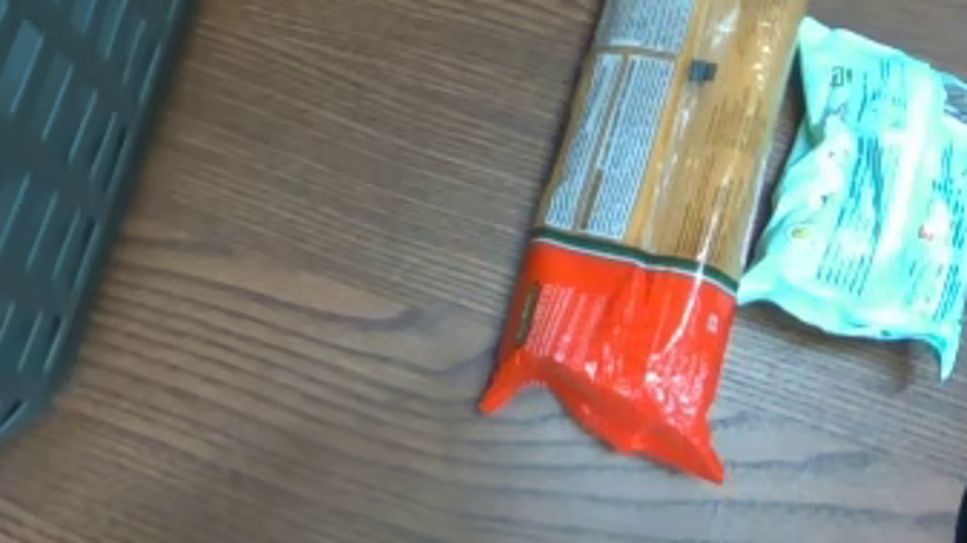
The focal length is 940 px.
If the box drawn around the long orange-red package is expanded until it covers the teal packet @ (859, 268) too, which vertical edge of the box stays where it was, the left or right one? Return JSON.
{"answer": "left"}
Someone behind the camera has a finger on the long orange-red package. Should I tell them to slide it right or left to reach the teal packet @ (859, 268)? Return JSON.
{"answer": "right"}
